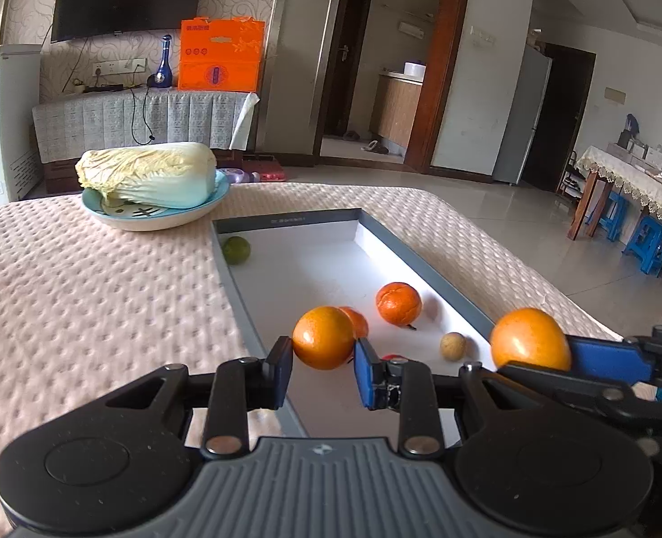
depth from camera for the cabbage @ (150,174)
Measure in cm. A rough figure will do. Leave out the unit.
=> 35
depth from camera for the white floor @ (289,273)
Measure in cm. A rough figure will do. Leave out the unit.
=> 33
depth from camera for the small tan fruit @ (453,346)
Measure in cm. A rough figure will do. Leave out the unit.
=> 25
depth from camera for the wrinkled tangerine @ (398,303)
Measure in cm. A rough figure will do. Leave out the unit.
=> 27
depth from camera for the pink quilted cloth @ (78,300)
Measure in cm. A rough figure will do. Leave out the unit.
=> 24
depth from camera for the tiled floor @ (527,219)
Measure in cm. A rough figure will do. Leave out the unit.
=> 238
